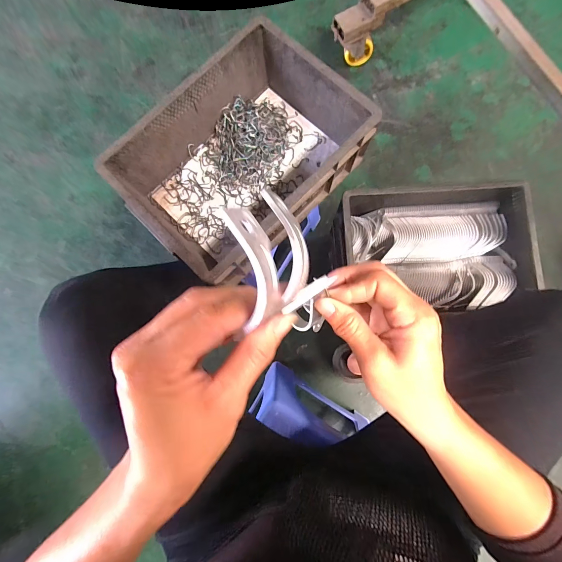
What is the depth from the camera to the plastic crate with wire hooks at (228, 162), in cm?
46.7
